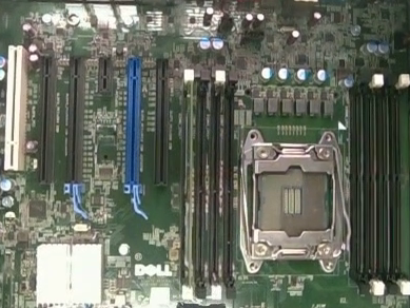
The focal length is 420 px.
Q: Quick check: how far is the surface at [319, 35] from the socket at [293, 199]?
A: 12.6 cm
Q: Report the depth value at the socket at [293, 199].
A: 30.7 cm
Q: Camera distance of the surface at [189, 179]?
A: 30.1 cm
